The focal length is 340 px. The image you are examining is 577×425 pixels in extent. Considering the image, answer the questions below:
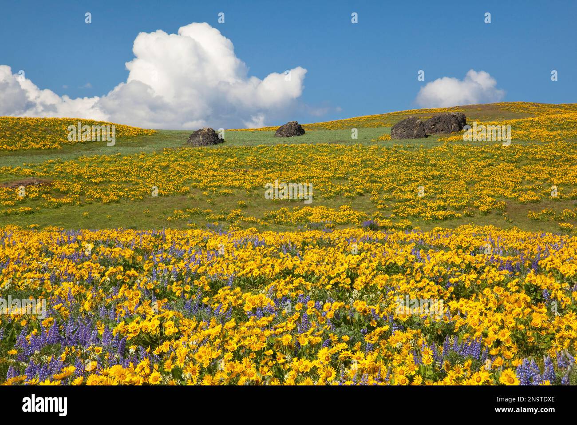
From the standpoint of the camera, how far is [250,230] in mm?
18656

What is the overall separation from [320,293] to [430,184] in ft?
89.8

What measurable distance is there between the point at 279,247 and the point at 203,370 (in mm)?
6747

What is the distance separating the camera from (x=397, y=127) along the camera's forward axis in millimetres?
52750

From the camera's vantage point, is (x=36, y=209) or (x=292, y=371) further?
(x=36, y=209)

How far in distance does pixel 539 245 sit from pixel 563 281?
10.8 ft

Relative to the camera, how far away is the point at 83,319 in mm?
5105

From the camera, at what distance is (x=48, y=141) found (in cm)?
4803

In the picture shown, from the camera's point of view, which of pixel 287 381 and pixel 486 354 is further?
pixel 486 354

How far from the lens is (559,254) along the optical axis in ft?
23.5

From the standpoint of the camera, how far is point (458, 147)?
4141 centimetres

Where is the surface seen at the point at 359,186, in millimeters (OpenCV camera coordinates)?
(6435, -2320, 30969)

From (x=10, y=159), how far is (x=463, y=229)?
47.6 m

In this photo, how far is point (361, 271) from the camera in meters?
6.84

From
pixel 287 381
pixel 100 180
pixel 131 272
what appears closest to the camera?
pixel 287 381

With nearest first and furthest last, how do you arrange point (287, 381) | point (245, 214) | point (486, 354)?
point (287, 381) → point (486, 354) → point (245, 214)

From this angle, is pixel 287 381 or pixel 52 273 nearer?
pixel 287 381

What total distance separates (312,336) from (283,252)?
18.5ft

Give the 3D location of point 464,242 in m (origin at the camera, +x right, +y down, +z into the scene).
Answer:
(5.02, 0.85, 9.70)

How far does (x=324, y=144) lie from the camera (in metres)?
48.5

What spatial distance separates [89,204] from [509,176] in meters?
36.6

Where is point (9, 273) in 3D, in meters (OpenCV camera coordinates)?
(-5.86, 1.28, 7.17)

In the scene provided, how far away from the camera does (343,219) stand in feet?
77.6
